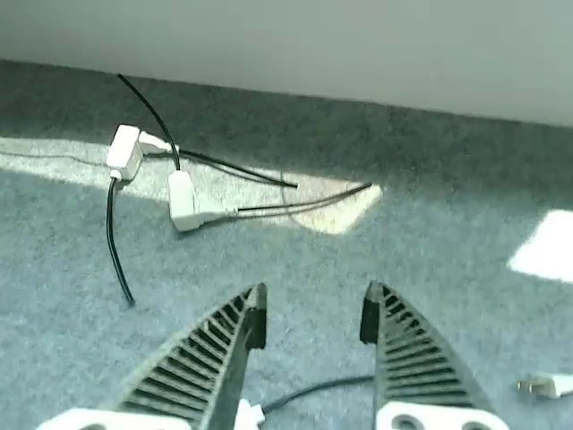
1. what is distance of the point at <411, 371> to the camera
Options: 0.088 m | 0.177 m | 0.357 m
0.088 m
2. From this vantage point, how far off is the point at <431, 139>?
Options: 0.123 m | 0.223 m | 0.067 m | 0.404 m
0.404 m
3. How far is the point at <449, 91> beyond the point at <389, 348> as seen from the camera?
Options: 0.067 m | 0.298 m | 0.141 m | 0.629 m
0.298 m
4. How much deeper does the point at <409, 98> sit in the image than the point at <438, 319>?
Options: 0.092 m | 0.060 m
0.092 m
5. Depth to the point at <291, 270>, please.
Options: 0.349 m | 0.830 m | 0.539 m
0.349 m
